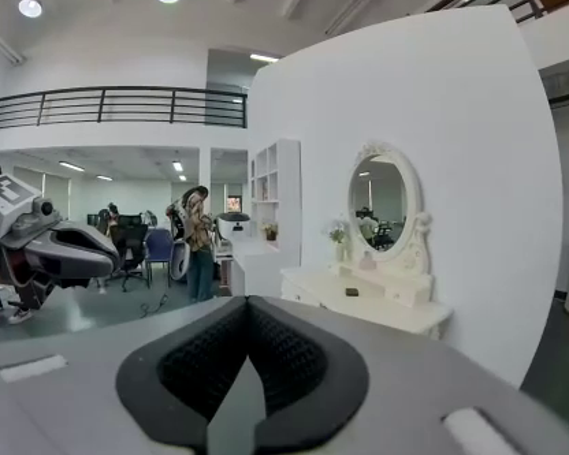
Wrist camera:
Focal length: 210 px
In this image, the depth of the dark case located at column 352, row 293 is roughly 114 cm.
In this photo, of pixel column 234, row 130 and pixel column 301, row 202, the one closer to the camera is pixel column 301, row 202.
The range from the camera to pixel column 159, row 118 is 314 cm.
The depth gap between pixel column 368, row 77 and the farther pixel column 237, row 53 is 264 cm.
